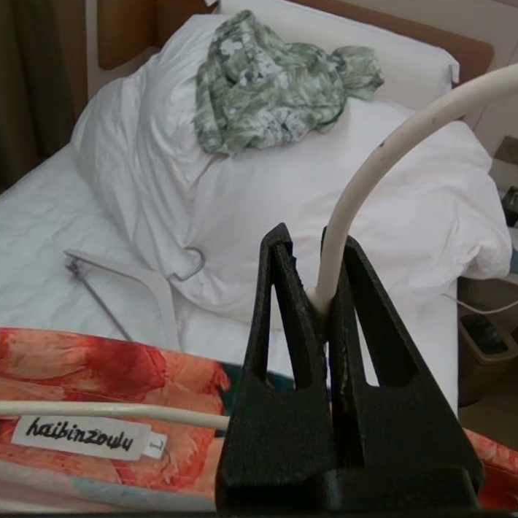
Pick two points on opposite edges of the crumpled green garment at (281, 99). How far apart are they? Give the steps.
Real span ≈ 31.3 cm
Opposite edges: (196, 72), (339, 117)
Apparent span = sqrt((339 - 196)^2 + (117 - 72)^2) = 150 px
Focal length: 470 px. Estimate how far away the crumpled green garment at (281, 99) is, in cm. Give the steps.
Depth = focal length * real span / apparent span = 470 * 31.3 / 150 = 98.1 cm
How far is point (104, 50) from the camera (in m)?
1.392
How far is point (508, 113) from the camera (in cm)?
154.5
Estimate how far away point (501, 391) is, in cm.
174.2
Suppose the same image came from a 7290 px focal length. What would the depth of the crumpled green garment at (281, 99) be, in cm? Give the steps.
Depth = focal length * real span / apparent span = 7290 * 31.3 / 150 = 1521.2 cm
